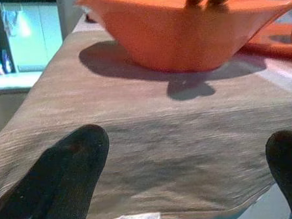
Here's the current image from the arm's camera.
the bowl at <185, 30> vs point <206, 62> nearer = bowl at <185, 30>
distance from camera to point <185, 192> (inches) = 7.5
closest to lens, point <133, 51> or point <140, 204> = point <140, 204>
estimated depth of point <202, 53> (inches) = 8.2
